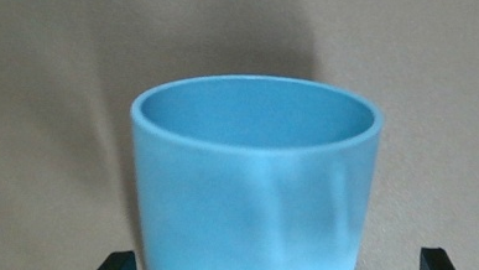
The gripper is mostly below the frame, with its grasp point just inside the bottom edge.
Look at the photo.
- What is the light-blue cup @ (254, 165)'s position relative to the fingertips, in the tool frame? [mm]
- Should be 4 millimeters to the left, 44 millimeters up and 37 millimeters back.
